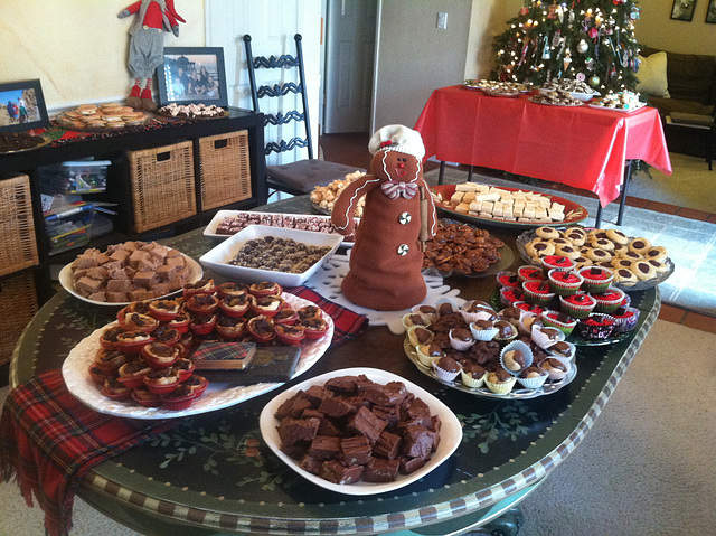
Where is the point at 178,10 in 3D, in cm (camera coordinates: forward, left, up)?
(299, 87, 125)

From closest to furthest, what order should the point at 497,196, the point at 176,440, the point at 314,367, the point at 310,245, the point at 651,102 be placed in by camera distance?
the point at 176,440, the point at 314,367, the point at 310,245, the point at 497,196, the point at 651,102

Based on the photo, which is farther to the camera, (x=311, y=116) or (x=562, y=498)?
(x=311, y=116)

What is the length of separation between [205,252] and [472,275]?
2.28 feet

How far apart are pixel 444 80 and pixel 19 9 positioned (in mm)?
3611

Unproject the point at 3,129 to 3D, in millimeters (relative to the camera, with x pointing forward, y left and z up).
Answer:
(2334, 1338, 524)

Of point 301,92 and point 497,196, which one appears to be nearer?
point 497,196

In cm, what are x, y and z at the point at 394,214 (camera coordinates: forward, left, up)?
(129, -8, 11)

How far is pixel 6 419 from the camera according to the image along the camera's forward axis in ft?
3.53

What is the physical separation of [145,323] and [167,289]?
0.28 metres

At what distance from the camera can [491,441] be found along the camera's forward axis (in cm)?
99

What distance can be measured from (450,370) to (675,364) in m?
1.88

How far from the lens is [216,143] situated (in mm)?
2912

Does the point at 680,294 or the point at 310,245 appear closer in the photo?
the point at 310,245

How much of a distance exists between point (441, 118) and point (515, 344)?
3.22 metres

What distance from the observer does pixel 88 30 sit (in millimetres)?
2674

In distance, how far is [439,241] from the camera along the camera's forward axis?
164cm

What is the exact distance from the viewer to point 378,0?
211 inches

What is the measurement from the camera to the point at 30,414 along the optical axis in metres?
0.98

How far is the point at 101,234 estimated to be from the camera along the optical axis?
255 cm

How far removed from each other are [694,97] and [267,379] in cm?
661

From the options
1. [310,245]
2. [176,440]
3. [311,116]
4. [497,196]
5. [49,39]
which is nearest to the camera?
[176,440]

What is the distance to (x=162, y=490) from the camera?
0.86 meters
